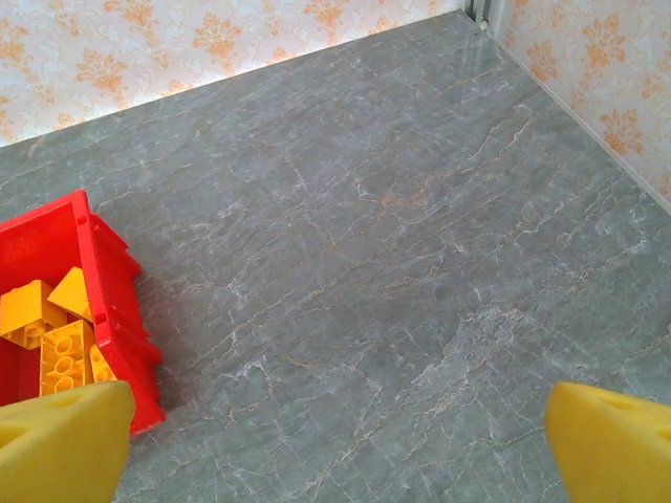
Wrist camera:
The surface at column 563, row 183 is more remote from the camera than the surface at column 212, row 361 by 5 centimeters.
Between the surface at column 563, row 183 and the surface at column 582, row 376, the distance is 17 centimeters.
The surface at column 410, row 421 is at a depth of 27 centimeters.
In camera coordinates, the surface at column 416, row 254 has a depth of 34 centimeters.
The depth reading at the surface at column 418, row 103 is 44 centimeters.
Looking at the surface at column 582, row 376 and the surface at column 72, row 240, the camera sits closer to the surface at column 582, row 376.
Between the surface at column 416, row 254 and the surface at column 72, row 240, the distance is 28 centimeters.
